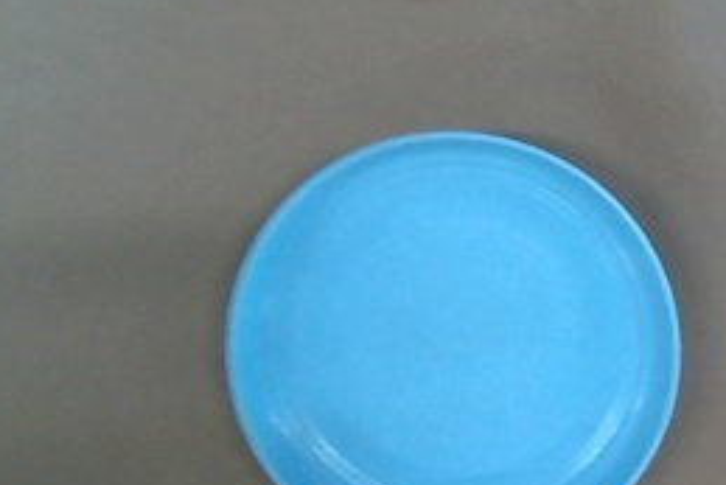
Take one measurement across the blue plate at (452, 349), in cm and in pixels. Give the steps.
True size ≈ 19.7 cm
Edge pixels: (228, 350), (679, 350)
Size in pixels = 679 - 228 = 451 px
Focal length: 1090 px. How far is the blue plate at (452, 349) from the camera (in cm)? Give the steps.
Distance = focal length × true size / size in pixels = 1090 × 19.7 / 451 = 47.6 cm
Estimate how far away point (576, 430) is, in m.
0.497
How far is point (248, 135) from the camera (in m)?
0.477
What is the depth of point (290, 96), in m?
0.474
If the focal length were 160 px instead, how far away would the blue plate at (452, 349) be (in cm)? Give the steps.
Distance = focal length × true size / size in pixels = 160 × 19.7 / 451 = 7.0 cm
